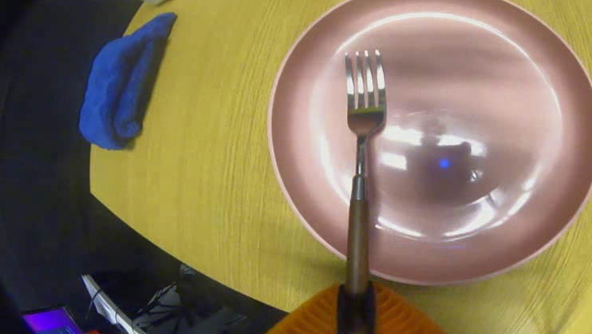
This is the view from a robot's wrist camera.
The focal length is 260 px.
> Depth to the pink plate at x=526, y=44, please.
The camera is 3.7 in from the pink plate at x=526, y=44.
> Point x=495, y=323 — depth?
That's 4.3 in.
> Quick check: how far is the pink plate at x=526, y=44 from the fork at x=363, y=124?
Looks like 5.2 in.
> Distance of point x=484, y=207 from the lens?
4.7 in.
> Point x=423, y=50 is how far from point x=427, y=120?
approx 2.2 in
> I'd like the distance from the camera to point x=468, y=20.
About 4.6 in.
> Depth to the fork at x=363, y=124, please.
That's 5.9 in.
> Estimate depth: point x=471, y=41.
That's 4.7 in.
